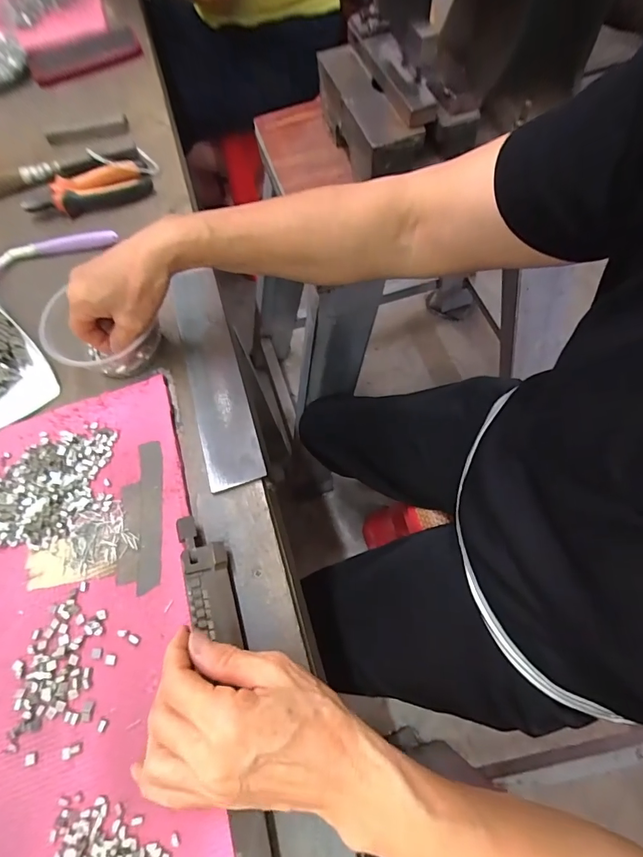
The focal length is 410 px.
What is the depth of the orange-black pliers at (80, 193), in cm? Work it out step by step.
Edges: (23, 207), (152, 176)
Actual span across the view ≈ 16.1 cm
Apparent span = √((152 − 23)² + (207 − 176)²) = 133 px
Depth = focal length × actual span ÷ apparent span = 410 × 16.1 ÷ 133 = 49.6 cm
